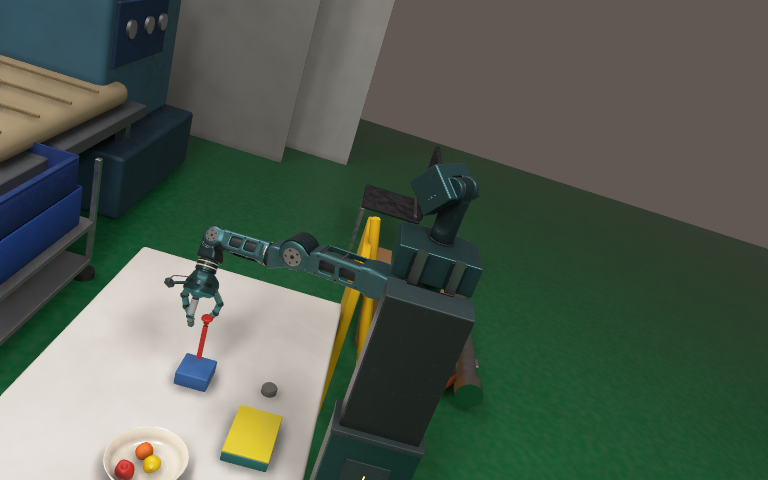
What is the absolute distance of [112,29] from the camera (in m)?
3.52

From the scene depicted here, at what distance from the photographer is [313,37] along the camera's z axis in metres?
5.73

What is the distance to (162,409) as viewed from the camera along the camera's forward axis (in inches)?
67.03

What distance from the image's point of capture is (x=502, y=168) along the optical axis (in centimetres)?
801.4

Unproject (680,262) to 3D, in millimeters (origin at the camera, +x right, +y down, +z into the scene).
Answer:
(3375, 256, 6786)

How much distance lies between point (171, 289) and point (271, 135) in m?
3.64

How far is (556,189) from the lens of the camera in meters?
7.91

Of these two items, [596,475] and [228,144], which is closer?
[596,475]

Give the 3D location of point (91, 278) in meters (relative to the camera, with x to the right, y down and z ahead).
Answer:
(-1.634, 0.215, 3.330)

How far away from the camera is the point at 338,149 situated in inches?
243.61

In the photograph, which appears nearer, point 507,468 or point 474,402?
point 507,468

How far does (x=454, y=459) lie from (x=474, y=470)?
0.356 ft

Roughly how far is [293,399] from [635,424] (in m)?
2.66

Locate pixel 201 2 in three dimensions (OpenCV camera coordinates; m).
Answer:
(-1.584, -2.061, 5.173)

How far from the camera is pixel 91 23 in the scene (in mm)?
3456

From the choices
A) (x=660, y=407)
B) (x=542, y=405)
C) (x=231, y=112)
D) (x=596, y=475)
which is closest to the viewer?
(x=596, y=475)

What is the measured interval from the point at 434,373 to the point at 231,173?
4.18m

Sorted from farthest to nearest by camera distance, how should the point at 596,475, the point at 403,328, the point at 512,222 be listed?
the point at 512,222 > the point at 596,475 > the point at 403,328

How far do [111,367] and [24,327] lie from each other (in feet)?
4.65

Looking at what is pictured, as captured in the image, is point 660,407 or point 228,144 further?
point 228,144

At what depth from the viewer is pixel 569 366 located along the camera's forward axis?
4068mm

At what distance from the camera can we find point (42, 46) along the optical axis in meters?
3.53

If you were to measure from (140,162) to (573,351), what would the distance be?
329.5cm
